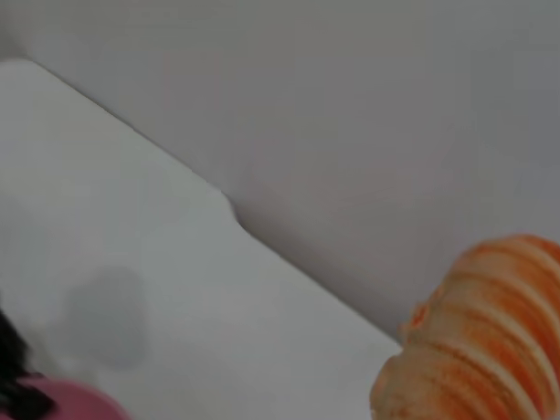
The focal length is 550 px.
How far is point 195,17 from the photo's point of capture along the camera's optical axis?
0.48m

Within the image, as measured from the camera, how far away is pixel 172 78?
54.5 cm

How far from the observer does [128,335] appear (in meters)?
0.42

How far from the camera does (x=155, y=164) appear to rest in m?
0.59

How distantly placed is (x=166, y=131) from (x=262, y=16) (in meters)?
0.21

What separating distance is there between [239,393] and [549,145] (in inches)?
10.29

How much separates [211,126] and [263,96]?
0.283ft

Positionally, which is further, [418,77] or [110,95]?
[110,95]

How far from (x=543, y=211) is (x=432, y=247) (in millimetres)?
92

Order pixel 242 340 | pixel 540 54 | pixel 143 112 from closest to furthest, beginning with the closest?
pixel 540 54 < pixel 242 340 < pixel 143 112

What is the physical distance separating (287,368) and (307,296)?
0.07 meters

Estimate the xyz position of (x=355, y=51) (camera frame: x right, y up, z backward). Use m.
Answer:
(0.053, 0.111, -0.389)

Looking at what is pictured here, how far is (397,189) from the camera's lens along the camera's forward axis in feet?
1.39

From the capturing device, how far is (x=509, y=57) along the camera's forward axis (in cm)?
32.3

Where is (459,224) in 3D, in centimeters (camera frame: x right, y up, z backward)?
(13.0, -1.0, -40.1)

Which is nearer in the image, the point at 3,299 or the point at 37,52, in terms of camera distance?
the point at 3,299

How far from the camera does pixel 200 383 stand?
39.7 cm

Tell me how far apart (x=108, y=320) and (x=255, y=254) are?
0.14m

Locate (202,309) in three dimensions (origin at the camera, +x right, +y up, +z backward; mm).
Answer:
(-63, -80, -446)

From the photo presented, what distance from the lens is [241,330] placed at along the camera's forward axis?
0.43m

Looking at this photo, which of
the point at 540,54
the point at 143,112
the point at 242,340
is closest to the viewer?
the point at 540,54

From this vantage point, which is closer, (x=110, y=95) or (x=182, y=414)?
(x=182, y=414)

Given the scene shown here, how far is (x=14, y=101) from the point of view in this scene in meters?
0.65
